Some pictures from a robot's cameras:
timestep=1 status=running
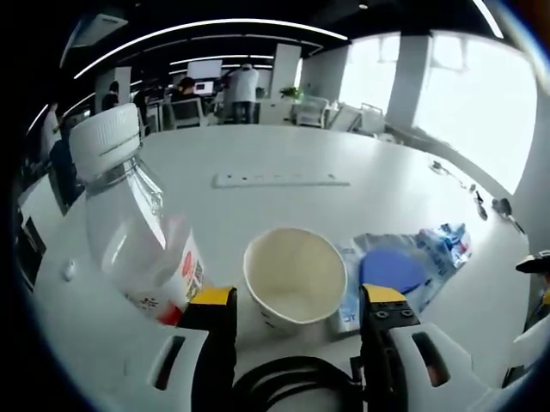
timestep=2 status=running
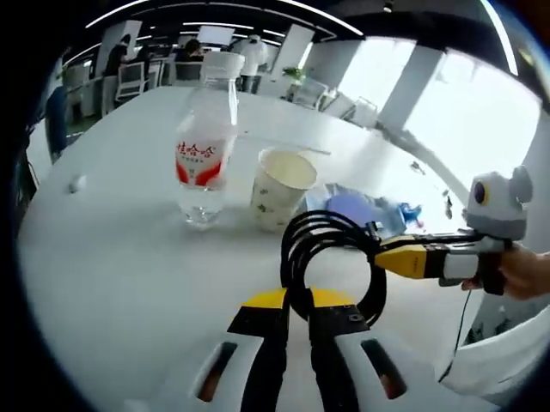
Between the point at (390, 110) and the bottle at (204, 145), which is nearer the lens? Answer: bottle at (204, 145)
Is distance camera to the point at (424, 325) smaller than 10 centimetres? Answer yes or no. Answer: No.
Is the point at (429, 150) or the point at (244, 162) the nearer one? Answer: point at (244, 162)
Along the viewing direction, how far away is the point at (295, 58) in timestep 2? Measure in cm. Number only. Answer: 392
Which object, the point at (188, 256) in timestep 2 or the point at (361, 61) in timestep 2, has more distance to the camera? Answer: point at (361, 61) in timestep 2
